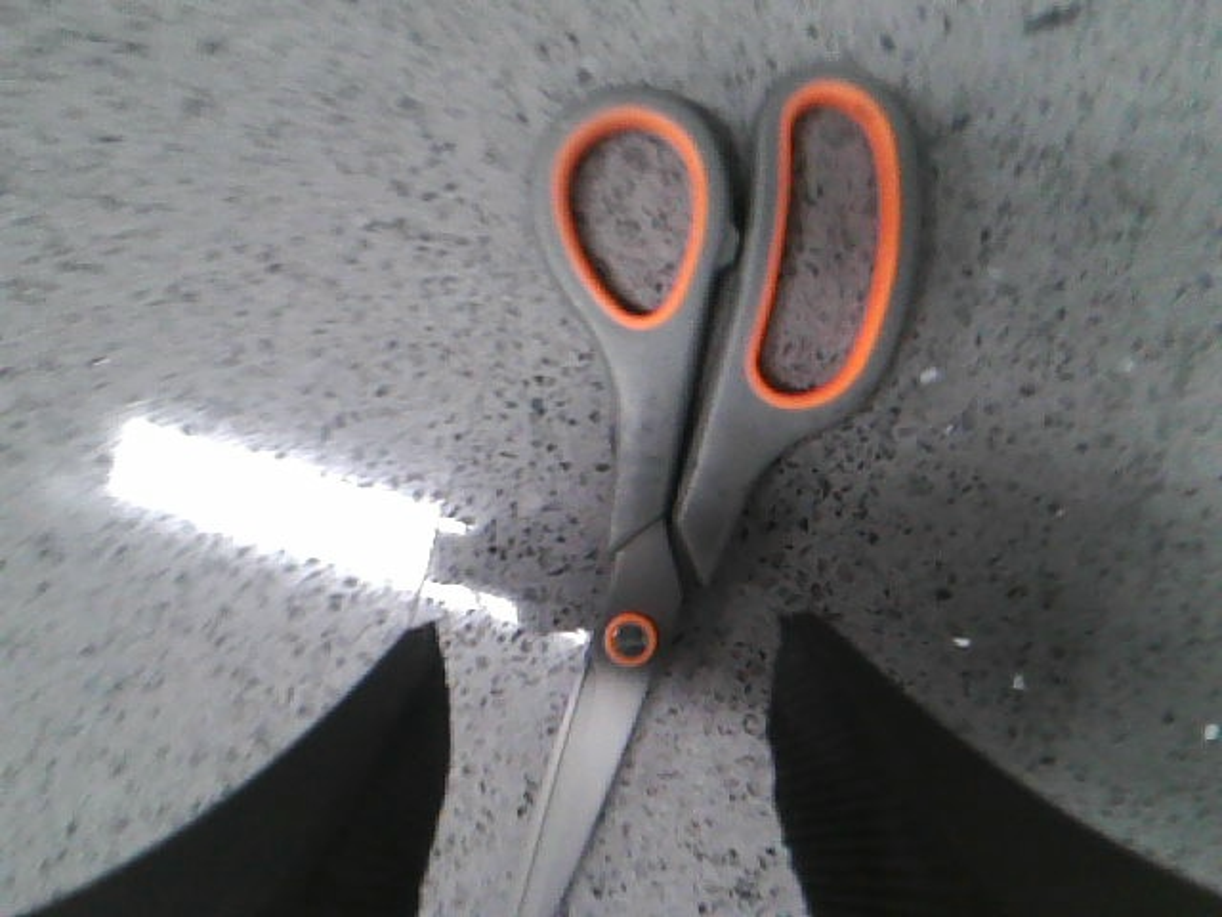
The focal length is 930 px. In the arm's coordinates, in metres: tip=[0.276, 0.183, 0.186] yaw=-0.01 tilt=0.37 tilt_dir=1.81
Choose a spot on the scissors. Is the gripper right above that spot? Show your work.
Scissors: pixel (701, 421)
Where the gripper would land: (654, 592)
Offset right in the image ≈ 0.012 m
Offset up in the image ≈ 0.034 m
Image right, in the arm's axes = (cos(yaw), sin(yaw)) = (cos(-0.01), sin(-0.01)) = (1.000, -0.010)
Image up, in the arm's axes = (-sin(yaw), cos(yaw)) = (0.010, 1.000)
Move = offset right × image right + offset up × image up = 0.012 × (1.000, -0.010) + 0.034 × (0.010, 1.000) = (0.012, 0.034) m
New position = tip + move = (0.276, 0.183) + (0.012, 0.034) = (0.288, 0.217) m
Length of the move = √(0.012² + 0.034²) = 0.036 m
Lined up (within 0.02 m)? 0.036 ≥ 0.02, so no
